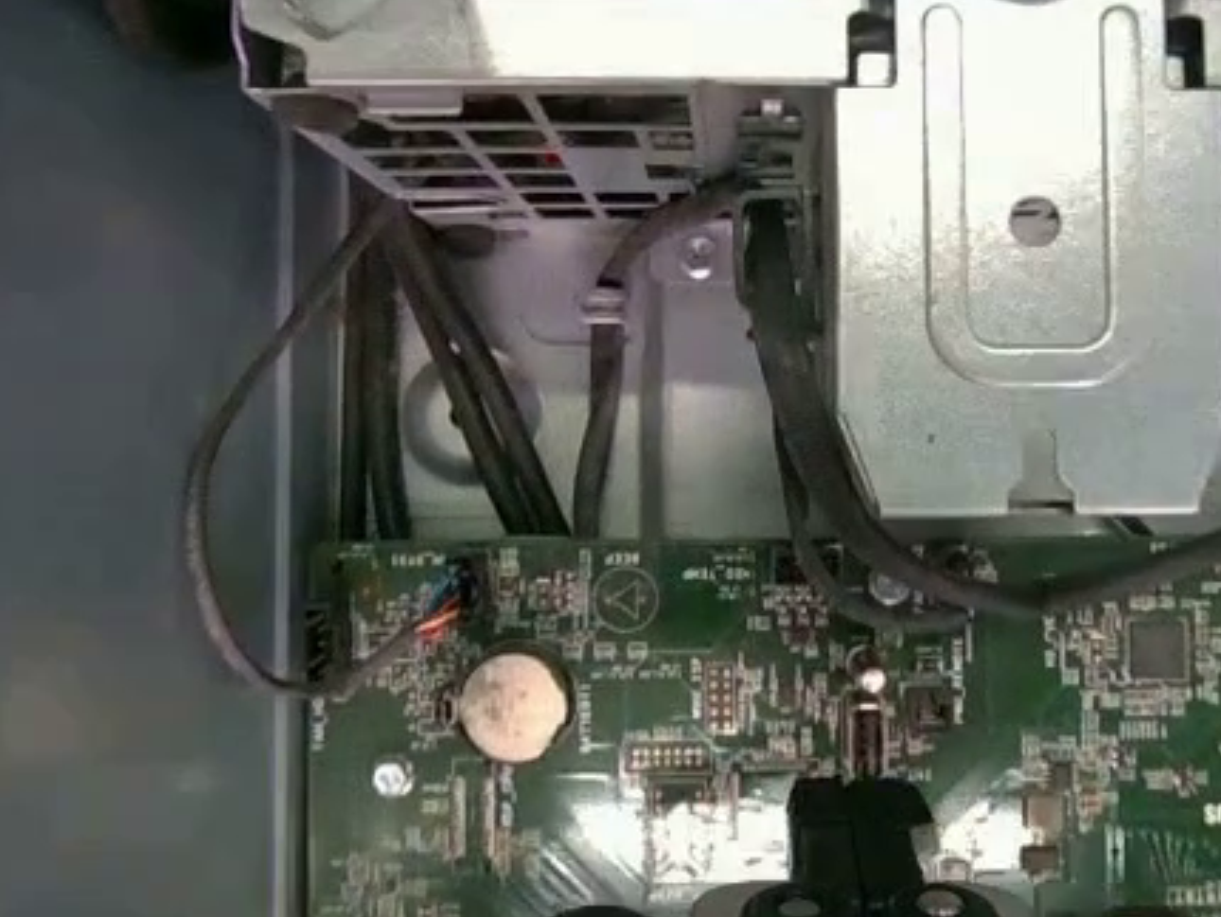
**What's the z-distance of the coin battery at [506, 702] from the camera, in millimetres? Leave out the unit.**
207

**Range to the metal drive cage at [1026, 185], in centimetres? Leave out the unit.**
13.7

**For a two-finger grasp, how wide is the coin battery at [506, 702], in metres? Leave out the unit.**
0.020

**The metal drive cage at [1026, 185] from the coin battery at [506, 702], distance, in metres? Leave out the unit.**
0.134

